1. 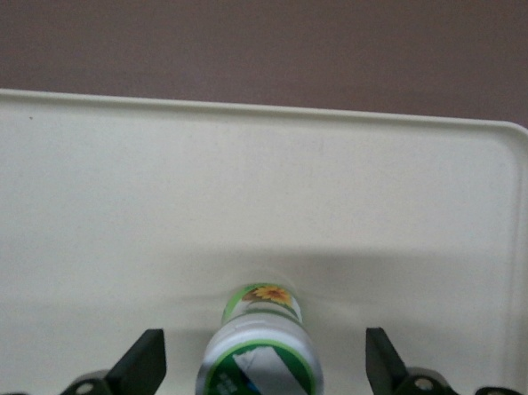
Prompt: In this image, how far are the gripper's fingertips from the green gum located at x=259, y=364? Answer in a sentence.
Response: The green gum located at x=259, y=364 is located 1.8 cm from the end effector's fingertips.

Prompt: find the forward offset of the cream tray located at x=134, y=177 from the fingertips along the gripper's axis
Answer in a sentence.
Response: Projected onto the approach axis, the distance from the fingertips to the cream tray located at x=134, y=177 comes to 7.0 cm.

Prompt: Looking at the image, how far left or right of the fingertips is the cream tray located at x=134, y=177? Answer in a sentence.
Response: Measured sideways from the fingers, the position of the cream tray located at x=134, y=177 is 8.8 cm left.

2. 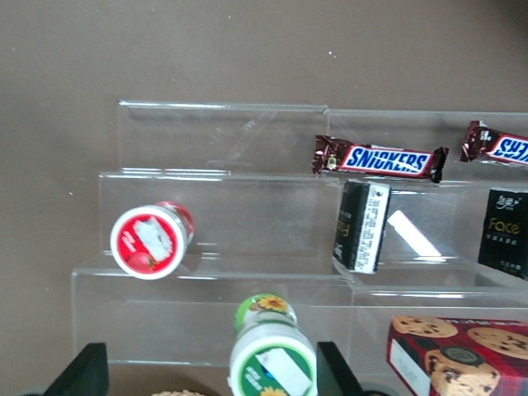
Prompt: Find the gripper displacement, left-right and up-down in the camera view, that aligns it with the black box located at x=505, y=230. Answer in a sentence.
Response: To center the black box located at x=505, y=230 on the tool axis, the gripper moves 24.9 cm right and 2.6 cm up.

